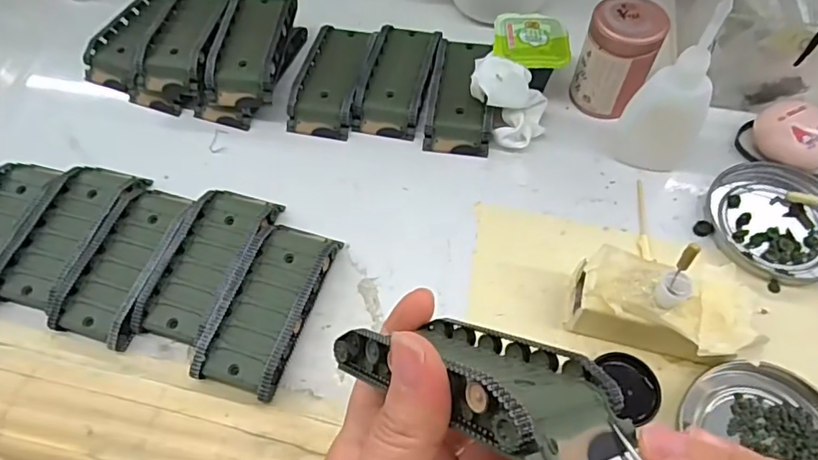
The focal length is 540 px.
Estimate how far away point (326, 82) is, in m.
0.369
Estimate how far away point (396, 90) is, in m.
0.369
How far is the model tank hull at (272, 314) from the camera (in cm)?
29.1
